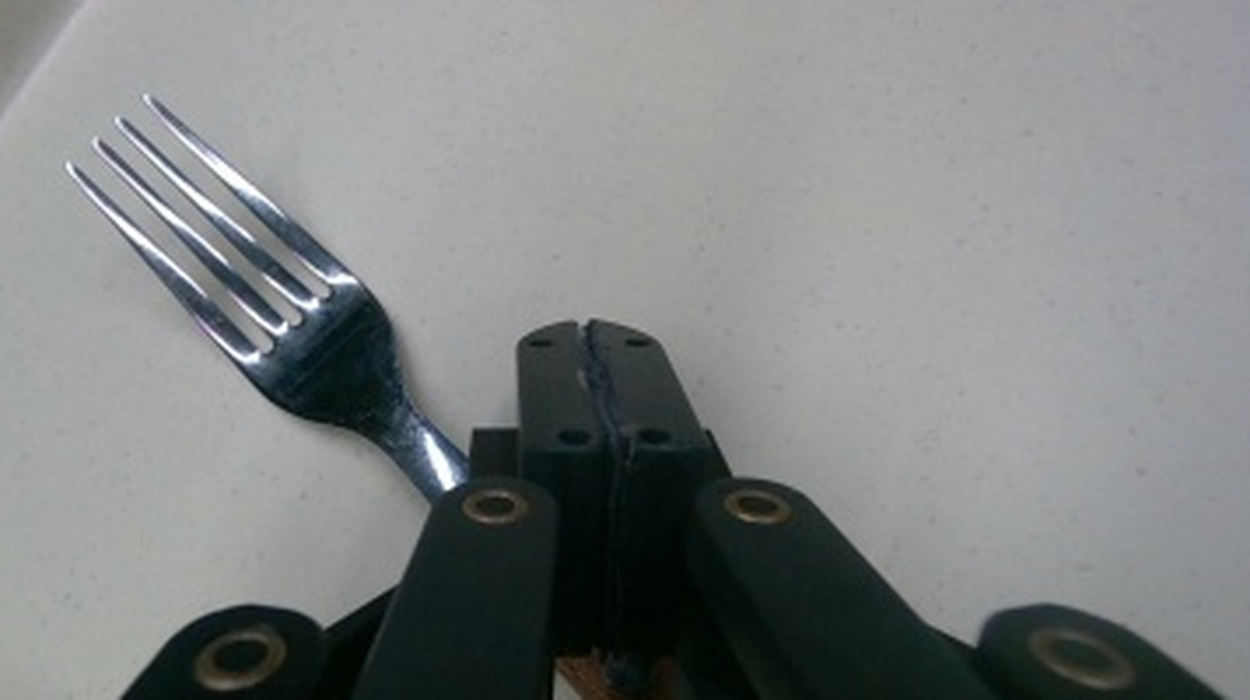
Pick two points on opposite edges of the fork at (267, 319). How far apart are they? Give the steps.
True size ≈ 2.4 cm
Endpoints: (231, 356), (330, 257)
Size in pixels = √((330 - 231)² + (356 - 257)²) = 140 px
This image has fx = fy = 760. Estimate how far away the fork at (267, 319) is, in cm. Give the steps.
Distance = focal length × true size / size in pixels = 760 × 2.4 / 140 = 13.0 cm
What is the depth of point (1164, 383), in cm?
9.8
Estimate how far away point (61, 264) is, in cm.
14.2
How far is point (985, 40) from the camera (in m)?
0.12
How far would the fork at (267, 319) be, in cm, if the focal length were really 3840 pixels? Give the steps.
Distance = focal length × true size / size in pixels = 3840 × 2.4 / 140 = 65.8 cm
